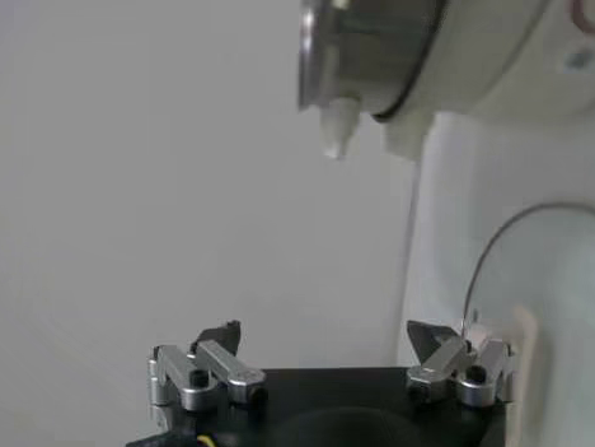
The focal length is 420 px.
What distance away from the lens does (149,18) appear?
61.0 centimetres

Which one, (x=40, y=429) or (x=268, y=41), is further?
(x=40, y=429)

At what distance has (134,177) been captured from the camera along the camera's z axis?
25.87 inches

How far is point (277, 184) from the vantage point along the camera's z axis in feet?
2.204

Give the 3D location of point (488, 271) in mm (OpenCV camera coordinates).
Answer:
(202, 51, 435)

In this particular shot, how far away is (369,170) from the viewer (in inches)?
26.61

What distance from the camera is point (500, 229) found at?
0.422 m

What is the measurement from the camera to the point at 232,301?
2.325ft

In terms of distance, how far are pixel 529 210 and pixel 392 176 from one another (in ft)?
1.034

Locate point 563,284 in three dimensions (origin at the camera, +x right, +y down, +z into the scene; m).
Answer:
(0.211, 0.048, 0.324)

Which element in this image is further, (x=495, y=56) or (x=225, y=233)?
(x=225, y=233)

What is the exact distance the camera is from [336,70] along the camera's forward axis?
269mm

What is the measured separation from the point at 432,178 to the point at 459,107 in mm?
311

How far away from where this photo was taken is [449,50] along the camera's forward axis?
0.251 metres

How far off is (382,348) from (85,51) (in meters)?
0.673

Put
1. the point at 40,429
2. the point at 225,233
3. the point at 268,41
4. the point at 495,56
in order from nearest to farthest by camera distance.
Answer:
the point at 495,56, the point at 268,41, the point at 225,233, the point at 40,429

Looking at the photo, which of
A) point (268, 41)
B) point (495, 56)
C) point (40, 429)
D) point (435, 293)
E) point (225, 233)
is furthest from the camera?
point (40, 429)

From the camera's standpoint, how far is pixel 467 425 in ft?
0.448

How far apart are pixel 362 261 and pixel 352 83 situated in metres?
0.457

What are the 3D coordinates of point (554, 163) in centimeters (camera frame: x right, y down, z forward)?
(21.8, -5.0, 34.8)

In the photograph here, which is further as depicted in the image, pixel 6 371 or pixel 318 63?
pixel 6 371

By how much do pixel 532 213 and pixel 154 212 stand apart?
532 mm

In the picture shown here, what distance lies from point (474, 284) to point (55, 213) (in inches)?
24.43
